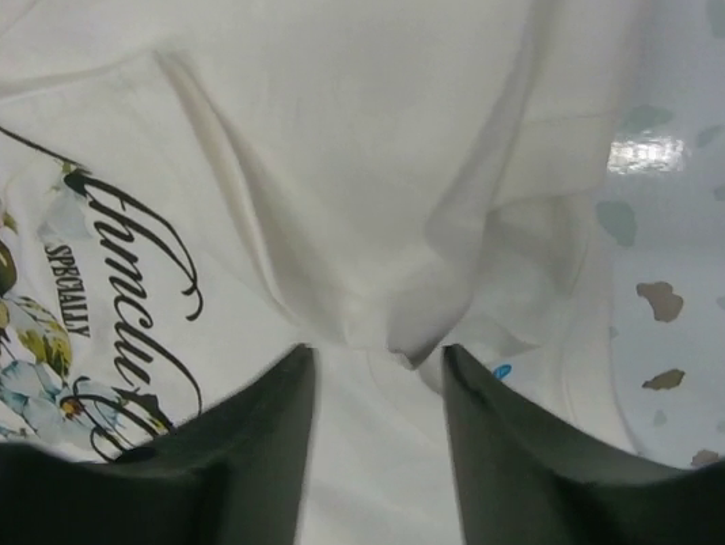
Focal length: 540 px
- What is the depth value of the point at 192,36? Use a full sentence.
- In camera coordinates, the point at 192,36 has a depth of 178 mm.
- What is the depth value of the point at 23,422? Use a full sentence.
- In camera coordinates, the point at 23,422 has a depth of 288 mm.
- What is the depth value of the point at 274,356? Use a full sentence.
- In camera coordinates, the point at 274,356 has a depth of 233 mm.
- What is the depth value of the point at 326,37? Use a full sentence.
- In camera coordinates, the point at 326,37 has a depth of 169 mm.
